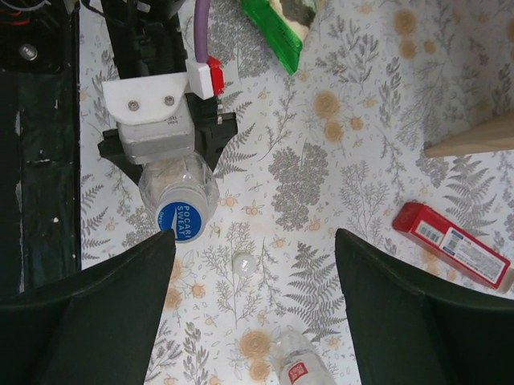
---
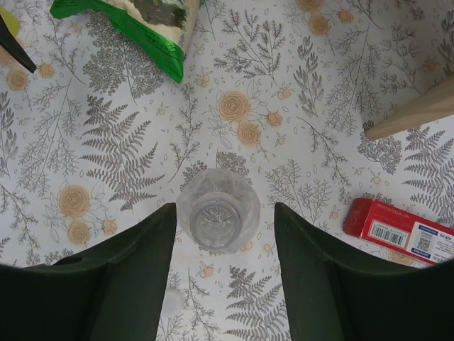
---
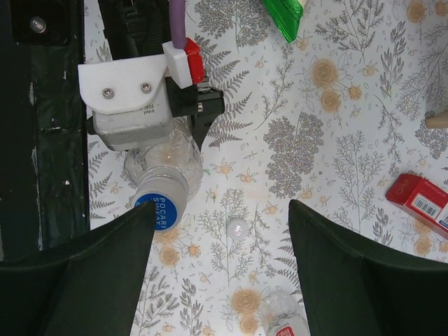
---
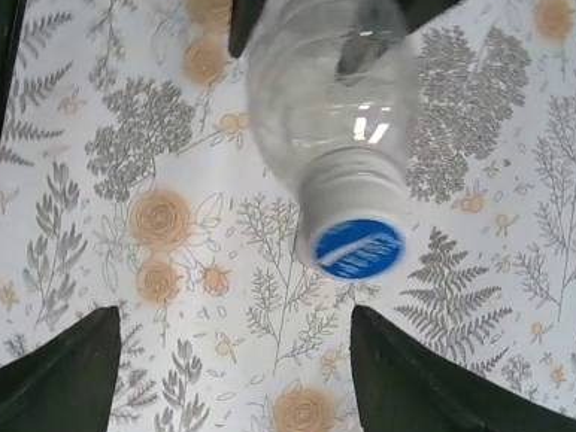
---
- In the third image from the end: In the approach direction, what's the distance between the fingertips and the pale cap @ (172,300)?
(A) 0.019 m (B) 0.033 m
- A
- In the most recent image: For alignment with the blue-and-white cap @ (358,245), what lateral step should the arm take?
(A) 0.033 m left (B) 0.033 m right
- B
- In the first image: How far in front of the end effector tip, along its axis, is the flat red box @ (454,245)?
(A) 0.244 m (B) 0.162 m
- B
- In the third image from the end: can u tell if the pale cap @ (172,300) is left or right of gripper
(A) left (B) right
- A
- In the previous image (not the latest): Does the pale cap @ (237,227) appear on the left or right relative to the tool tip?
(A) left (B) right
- B
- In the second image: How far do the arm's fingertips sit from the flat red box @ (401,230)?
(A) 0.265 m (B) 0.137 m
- A
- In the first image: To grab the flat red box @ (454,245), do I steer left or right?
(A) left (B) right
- B
